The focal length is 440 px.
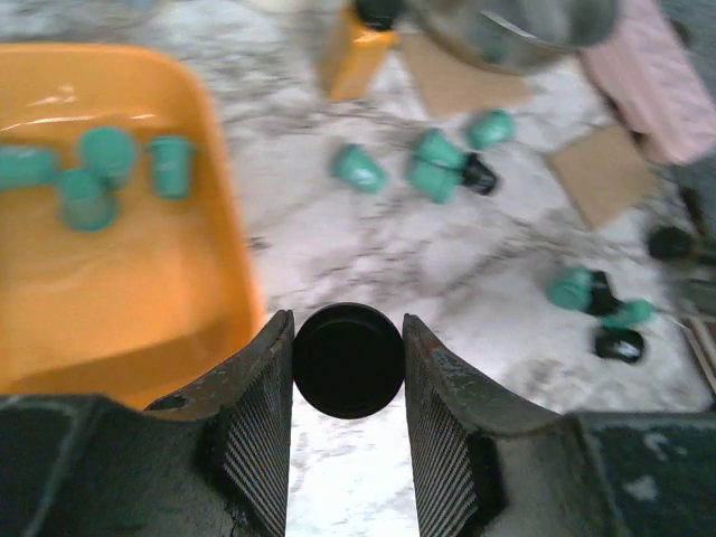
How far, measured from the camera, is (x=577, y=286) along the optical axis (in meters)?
0.42

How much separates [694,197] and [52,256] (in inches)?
28.68

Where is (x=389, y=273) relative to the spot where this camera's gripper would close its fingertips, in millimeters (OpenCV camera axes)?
(35, -15, 244)

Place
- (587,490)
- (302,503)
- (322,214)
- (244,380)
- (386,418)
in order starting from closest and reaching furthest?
(587,490)
(244,380)
(302,503)
(386,418)
(322,214)

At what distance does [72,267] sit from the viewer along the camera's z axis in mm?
301

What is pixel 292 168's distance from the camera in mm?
387

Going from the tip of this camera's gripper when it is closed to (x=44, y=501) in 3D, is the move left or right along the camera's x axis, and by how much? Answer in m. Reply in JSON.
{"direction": "left", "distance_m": 0.018}

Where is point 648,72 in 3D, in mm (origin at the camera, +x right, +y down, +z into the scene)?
(348, -237, 519)

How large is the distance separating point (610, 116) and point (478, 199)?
26.9cm

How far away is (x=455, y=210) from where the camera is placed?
43.9 centimetres

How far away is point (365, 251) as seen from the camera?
1.282 feet

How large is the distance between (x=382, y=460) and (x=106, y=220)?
27.3 centimetres

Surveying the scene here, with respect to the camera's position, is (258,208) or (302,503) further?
(258,208)

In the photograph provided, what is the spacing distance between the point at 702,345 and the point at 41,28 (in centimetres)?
70.3

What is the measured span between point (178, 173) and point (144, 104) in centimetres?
6.8

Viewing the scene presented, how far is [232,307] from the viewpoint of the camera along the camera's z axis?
0.32 meters

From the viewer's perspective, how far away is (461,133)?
0.47 m

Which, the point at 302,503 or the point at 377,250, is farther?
the point at 377,250

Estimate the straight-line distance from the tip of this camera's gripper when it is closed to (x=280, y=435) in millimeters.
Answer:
52

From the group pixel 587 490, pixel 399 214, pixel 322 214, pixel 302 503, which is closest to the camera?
pixel 587 490

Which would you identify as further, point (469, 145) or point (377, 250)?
point (469, 145)

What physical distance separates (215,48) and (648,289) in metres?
0.53

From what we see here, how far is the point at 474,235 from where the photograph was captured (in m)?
0.44

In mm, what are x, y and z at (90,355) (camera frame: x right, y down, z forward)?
(-180, 57, 292)

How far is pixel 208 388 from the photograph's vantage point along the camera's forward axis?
0.08 meters

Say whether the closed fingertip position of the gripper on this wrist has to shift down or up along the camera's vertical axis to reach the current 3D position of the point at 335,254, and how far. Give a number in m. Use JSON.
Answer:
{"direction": "up", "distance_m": 0.031}

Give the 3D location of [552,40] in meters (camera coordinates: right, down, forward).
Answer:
(0.238, -0.281, 0.531)
